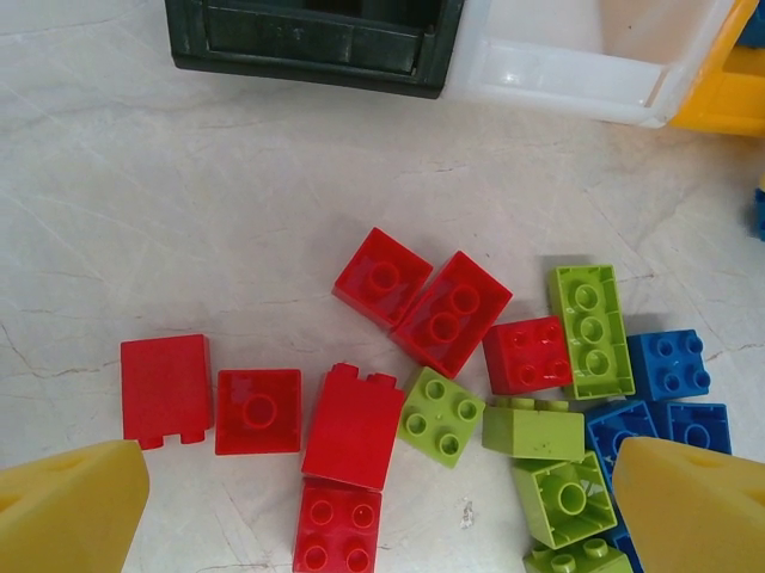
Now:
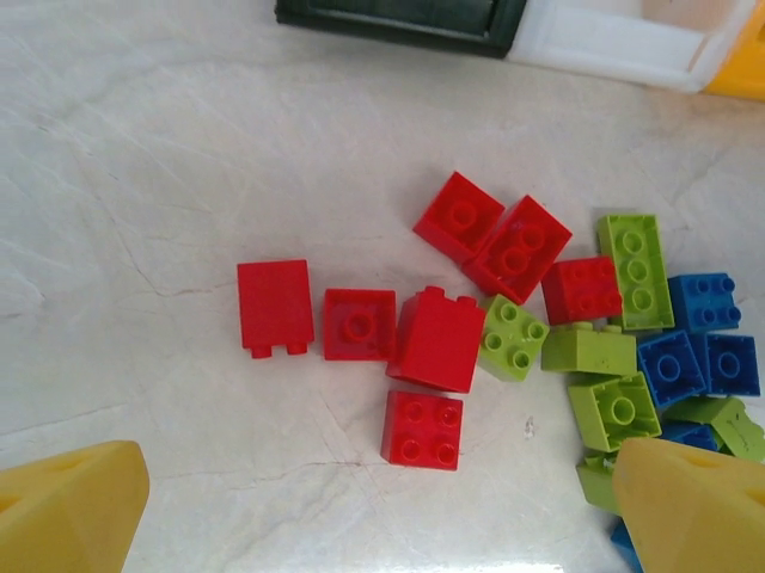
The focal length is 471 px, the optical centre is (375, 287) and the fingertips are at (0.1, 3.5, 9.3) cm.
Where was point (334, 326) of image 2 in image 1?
[230, 412]
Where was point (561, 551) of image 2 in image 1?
out of view
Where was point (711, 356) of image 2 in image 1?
[676, 429]
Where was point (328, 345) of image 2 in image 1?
[222, 436]
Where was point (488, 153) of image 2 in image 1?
[423, 199]
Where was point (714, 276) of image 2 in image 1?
[680, 334]
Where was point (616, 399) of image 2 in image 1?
[564, 484]
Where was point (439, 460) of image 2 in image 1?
[349, 568]
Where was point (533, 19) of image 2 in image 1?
[466, 54]
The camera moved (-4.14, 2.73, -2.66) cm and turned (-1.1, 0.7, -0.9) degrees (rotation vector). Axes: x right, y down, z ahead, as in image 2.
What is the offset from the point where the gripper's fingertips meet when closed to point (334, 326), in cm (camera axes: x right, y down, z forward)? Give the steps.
Same point in image 1: (230, 412)
Lens distortion: small
Without the rotation = (230, 412) rotated by (1.1, -0.7, 0.9) degrees = (223, 401)
Disparity in x = 223 − 334 = -111 px
Pixels from centre = 223 − 375 = -152 px
Depth = (focal length × move right − pixels from centre × move ahead) / disparity = (471 × (-4.14) − (-152) × (-2.66)) / (-111) = (-1949.94 − 404.32) / (-111) = -2354.26 / (-111) = 21.2 cm
Right of the camera = (x − centre x) × depth / focal length = (334 − 375) × 21.2 / 471 = -1.8 cm
Down from the camera = (y − centre y) × depth / focal length = (326 − 287) × 21.2 / 471 = 1.8 cm
Offset = (right, down, depth) − fingertips = (-1.8, 1.8, 21.2) − (0.1, 3.5, 9.3) = (-1.9, -1.7, 11.9) cm
If I closed now, would that point be between the fingertips? no
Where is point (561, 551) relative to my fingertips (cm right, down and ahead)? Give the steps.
Same point in image 1: out of view, so can't triangulate
Depth ≈ 23.0 cm
Right of the camera ≈ 9.2 cm
Down from the camera ≈ 13.1 cm
Offset = (right, down, depth) − fingertips = (9.2, 13.1, 23.0) − (0.1, 3.5, 9.3) = (9.1, 9.6, 13.7) cm
If I closed now, would that point be between the fingertips? no
